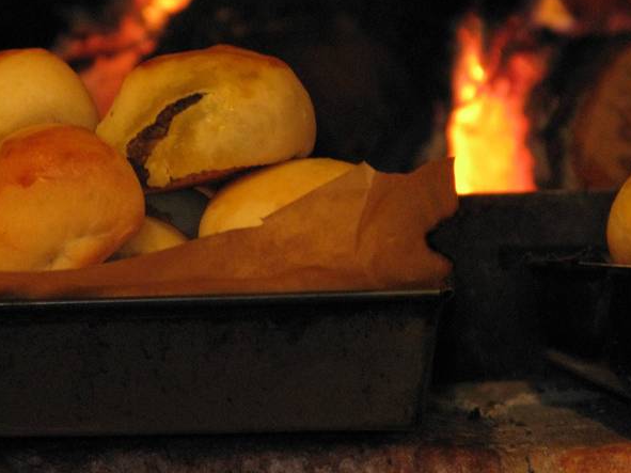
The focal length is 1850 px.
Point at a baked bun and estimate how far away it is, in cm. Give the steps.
Location: (208, 116)
Endpoints: (97, 129), (311, 104)
Size in pixels = √((311 − 97)² + (129 − 104)²) = 215 px
True size ≈ 9.0 cm
Distance = focal length × true size / size in pixels = 1850 × 9.0 / 215 = 77.4 cm
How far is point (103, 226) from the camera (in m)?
0.730
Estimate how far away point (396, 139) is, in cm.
111.5
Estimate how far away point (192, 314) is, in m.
0.691
